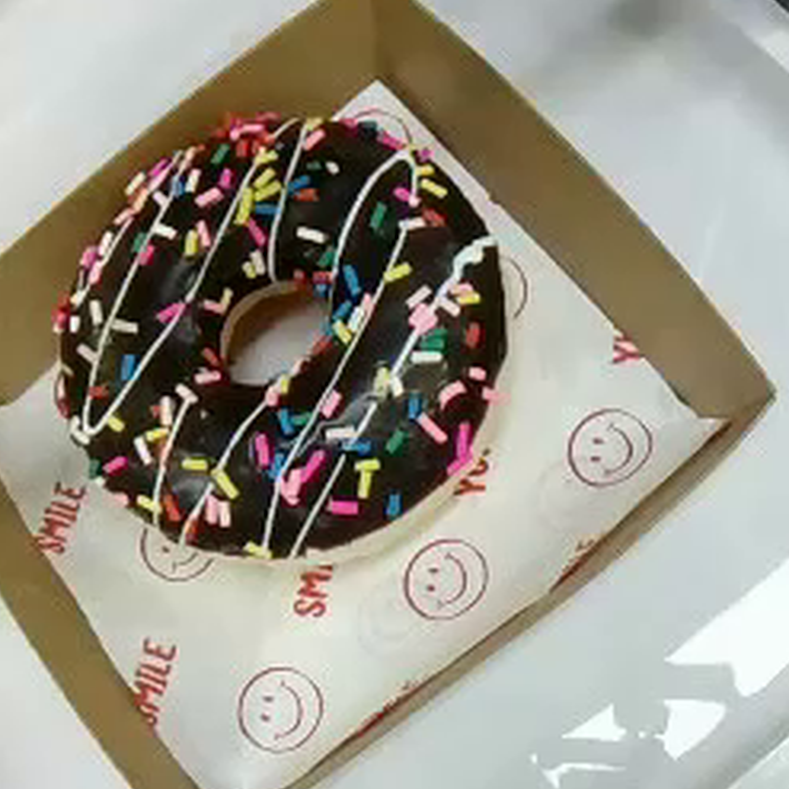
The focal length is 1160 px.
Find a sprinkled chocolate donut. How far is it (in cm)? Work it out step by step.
Pixel: (301, 464)
Edge pixels: (62, 337), (503, 337)
Span in the image = 503 - 62 = 441 px
Actual span ≈ 8.9 cm
Distance from the camera = focal length · actual span / span in the image = 1160 · 8.9 / 441 = 23.4 cm
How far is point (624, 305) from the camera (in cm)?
23.9
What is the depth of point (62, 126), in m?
0.275
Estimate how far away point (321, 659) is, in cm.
24.4
